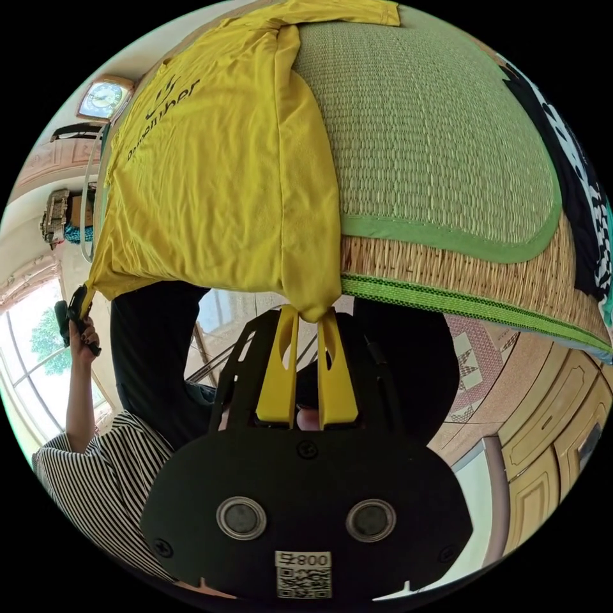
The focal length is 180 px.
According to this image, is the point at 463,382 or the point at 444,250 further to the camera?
the point at 463,382

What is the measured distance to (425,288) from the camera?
108 mm

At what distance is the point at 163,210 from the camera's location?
172mm

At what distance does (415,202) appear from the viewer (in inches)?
3.64

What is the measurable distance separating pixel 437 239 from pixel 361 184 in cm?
6.3

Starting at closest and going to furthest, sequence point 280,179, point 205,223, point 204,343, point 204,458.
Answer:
point 204,458 → point 280,179 → point 205,223 → point 204,343

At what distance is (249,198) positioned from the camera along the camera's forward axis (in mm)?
125

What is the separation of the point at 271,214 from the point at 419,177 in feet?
0.362

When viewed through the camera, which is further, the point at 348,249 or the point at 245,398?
the point at 348,249

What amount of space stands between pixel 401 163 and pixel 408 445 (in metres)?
0.154

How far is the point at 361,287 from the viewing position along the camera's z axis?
127 mm

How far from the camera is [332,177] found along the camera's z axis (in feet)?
0.341

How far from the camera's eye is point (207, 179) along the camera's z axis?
0.445 ft

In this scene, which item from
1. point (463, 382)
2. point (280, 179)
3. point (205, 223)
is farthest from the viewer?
point (463, 382)

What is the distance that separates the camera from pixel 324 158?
99 mm

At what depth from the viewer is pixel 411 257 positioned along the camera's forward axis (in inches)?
4.18

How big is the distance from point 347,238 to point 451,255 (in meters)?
0.074

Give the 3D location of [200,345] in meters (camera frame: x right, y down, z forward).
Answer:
(-0.950, 0.284, 1.396)

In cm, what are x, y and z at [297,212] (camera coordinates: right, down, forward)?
(-0.7, -7.1, 11.5)

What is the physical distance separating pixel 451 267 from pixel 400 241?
40mm

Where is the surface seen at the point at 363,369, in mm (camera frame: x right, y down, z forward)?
(25, 26, 76)

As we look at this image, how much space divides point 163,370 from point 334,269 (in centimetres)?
42.9
